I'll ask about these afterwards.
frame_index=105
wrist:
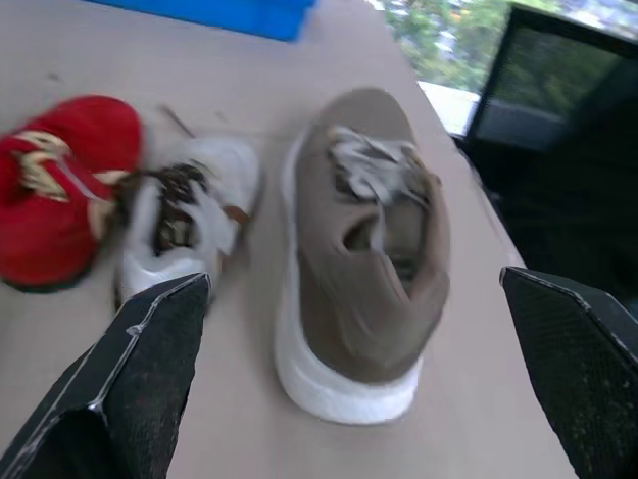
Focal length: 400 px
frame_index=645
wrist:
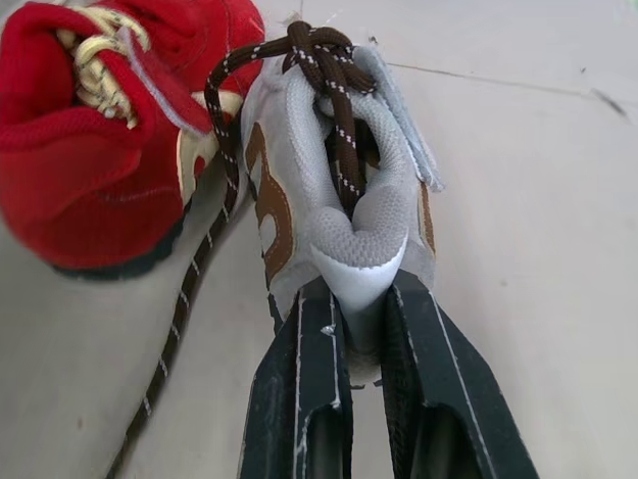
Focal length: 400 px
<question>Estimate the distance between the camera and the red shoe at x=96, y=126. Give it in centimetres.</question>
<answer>From the viewpoint of this photo, the red shoe at x=96, y=126 is 10.9 centimetres away.</answer>
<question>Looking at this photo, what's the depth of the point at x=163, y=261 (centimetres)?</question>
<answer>From the viewpoint of this photo, the point at x=163, y=261 is 17.1 centimetres away.</answer>
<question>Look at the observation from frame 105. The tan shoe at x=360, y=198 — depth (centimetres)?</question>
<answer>From the lens, the tan shoe at x=360, y=198 is about 20.4 centimetres away.</answer>
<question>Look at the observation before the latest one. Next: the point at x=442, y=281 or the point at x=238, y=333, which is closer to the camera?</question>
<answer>Between the point at x=442, y=281 and the point at x=238, y=333, the one that comes first in depth is the point at x=442, y=281.</answer>
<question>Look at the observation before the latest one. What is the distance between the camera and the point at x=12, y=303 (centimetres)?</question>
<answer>The camera is separated from the point at x=12, y=303 by 20.2 centimetres.</answer>
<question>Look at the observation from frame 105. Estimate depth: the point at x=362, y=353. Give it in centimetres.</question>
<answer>The point at x=362, y=353 appears at a camera distance of 17.0 centimetres.</answer>
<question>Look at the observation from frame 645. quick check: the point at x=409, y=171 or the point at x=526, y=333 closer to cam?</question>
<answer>Depth-wise, of the point at x=409, y=171 and the point at x=526, y=333, the nearer is the point at x=409, y=171.</answer>
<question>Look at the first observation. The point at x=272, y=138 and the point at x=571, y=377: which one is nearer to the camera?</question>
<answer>Depth-wise, of the point at x=272, y=138 and the point at x=571, y=377, the nearer is the point at x=571, y=377.</answer>
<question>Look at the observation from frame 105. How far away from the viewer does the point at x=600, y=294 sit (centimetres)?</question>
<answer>The camera sees the point at x=600, y=294 at a depth of 7.3 centimetres.</answer>
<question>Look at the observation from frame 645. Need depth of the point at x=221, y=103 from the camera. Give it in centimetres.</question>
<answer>Looking through the camera, the point at x=221, y=103 is about 16.6 centimetres away.</answer>
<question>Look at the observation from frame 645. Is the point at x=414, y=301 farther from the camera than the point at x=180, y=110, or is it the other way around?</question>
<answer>When the point at x=414, y=301 and the point at x=180, y=110 are compared by camera distance, the farther is the point at x=180, y=110.</answer>
